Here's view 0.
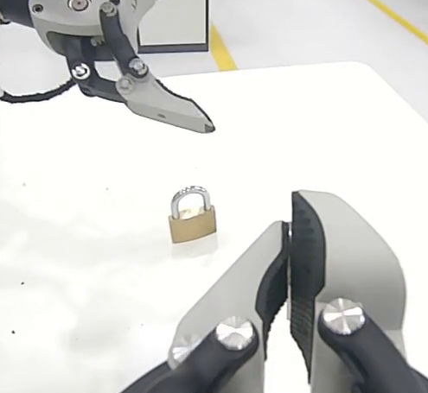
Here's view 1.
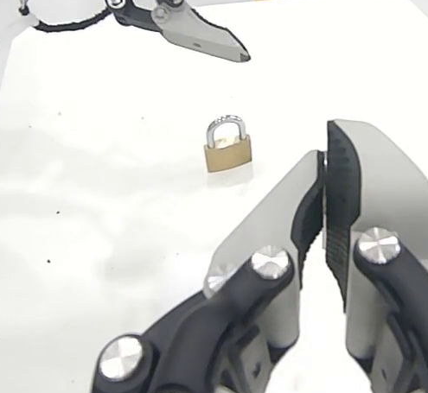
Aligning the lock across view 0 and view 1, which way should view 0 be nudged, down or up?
up

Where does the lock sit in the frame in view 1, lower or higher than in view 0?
higher

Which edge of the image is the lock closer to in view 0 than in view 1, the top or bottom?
bottom

